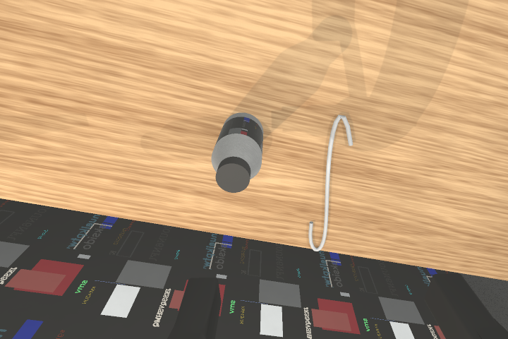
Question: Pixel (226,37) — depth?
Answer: 293 mm

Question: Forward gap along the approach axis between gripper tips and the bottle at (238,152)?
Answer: 170 mm

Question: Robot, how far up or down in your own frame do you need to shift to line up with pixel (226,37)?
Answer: Up: 63 mm

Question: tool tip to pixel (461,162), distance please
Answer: 355 mm

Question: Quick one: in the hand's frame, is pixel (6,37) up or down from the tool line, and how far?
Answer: Up: 63 mm

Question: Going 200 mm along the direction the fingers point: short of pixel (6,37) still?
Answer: Yep

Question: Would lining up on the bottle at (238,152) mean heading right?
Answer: Nope

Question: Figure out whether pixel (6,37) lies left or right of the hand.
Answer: Left

